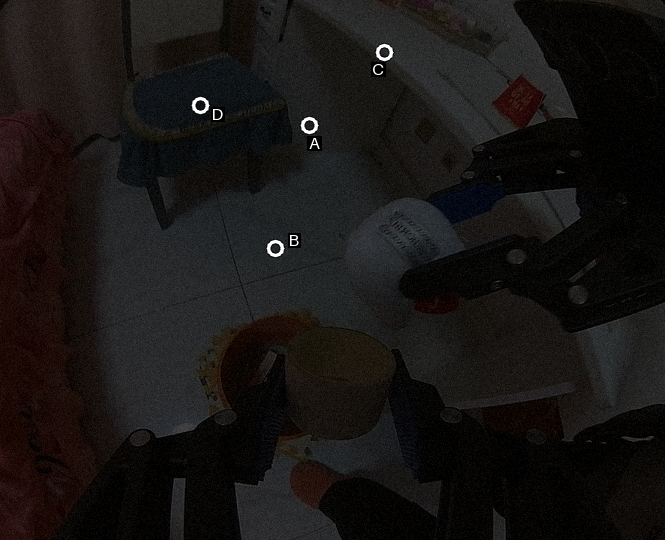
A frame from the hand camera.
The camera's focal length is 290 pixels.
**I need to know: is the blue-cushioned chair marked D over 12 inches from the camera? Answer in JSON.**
{"answer": true}

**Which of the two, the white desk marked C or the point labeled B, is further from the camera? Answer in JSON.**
{"answer": "point labeled B"}

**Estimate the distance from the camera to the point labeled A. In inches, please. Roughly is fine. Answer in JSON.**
{"answer_in": 42}

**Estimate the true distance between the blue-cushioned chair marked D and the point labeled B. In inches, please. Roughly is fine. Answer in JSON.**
{"answer_in": 21}

